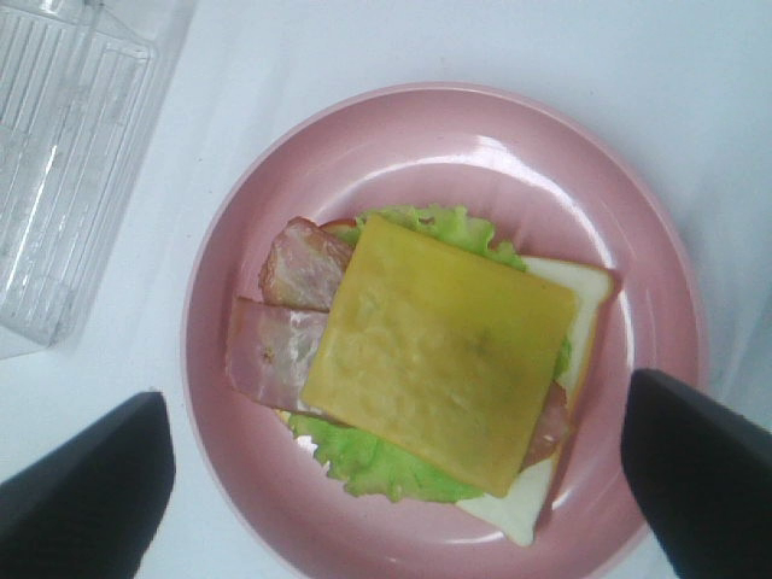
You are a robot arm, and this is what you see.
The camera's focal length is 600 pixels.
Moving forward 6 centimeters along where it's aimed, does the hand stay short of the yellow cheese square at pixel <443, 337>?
yes
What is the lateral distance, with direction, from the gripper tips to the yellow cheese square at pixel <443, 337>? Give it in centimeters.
right by 2.3
